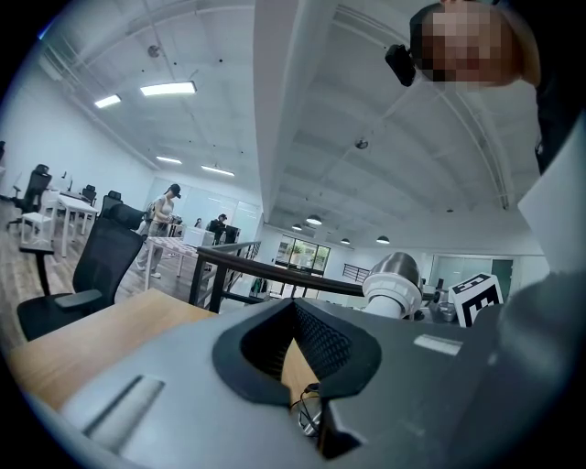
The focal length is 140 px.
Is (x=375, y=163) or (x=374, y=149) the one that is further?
(x=375, y=163)

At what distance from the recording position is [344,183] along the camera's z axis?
4441 millimetres

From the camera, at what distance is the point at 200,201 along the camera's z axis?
15.286ft

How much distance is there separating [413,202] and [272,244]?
6199 millimetres

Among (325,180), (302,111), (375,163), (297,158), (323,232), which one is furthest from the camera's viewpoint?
(323,232)

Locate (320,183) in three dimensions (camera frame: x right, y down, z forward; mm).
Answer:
(973, -1780, 4771)

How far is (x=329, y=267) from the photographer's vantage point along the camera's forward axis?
260.13 inches

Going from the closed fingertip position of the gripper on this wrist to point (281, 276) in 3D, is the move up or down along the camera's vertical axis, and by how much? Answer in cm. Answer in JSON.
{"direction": "down", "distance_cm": 21.8}

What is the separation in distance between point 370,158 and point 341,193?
1947 millimetres

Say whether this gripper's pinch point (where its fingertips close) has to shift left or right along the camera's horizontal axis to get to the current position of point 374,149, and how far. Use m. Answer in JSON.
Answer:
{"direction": "right", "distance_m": 1.861}

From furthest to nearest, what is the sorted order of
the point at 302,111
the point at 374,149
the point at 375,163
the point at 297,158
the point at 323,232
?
the point at 323,232 > the point at 297,158 > the point at 375,163 > the point at 374,149 > the point at 302,111

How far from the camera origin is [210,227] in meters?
3.327

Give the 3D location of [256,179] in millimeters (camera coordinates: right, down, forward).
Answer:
(-1483, -2177, 5367)

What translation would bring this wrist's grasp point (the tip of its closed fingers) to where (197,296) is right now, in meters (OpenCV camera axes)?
(-0.635, 0.363, 0.644)

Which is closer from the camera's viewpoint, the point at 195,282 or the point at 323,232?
the point at 195,282

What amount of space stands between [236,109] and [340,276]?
744.0 centimetres

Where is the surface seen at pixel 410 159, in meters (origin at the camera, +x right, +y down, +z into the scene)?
(2.720, -1.694, 2.399)

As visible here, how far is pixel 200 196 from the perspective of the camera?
184.09 inches

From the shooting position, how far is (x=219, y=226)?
11.146ft

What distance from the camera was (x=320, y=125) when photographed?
97.50 inches

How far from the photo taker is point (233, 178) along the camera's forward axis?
5136 mm

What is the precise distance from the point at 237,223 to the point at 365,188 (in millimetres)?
4825

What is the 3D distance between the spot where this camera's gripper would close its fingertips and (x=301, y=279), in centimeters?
81.1

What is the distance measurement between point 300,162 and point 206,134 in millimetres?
3064

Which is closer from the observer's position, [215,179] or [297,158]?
[297,158]

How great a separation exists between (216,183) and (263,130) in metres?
4.757

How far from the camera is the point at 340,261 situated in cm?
664.6
